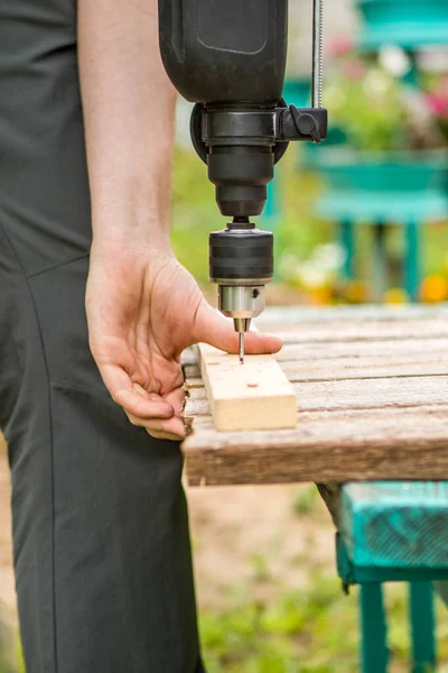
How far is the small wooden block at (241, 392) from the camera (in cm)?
141.8
